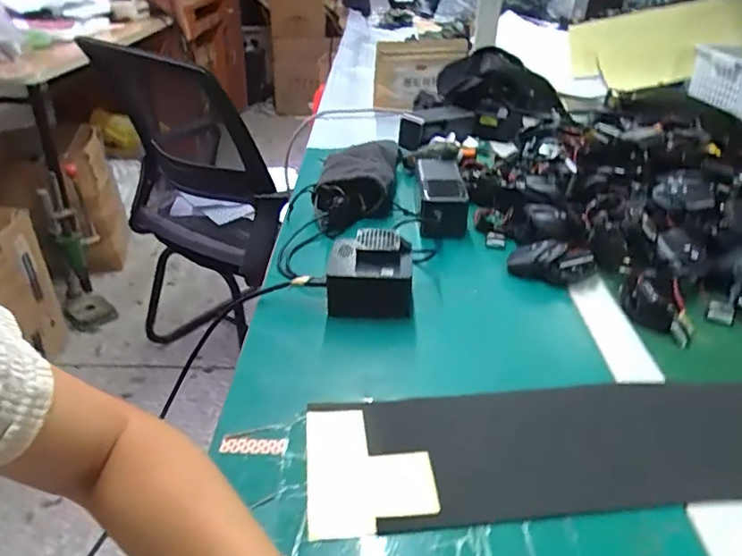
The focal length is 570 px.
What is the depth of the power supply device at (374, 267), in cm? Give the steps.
Endpoints: (369, 227), (369, 318)
Actual span ≈ 8.5 cm
Apparent span = 318 - 227 = 91 px
Depth = focal length · actual span / apparent span = 570 · 8.5 / 91 = 53.2 cm
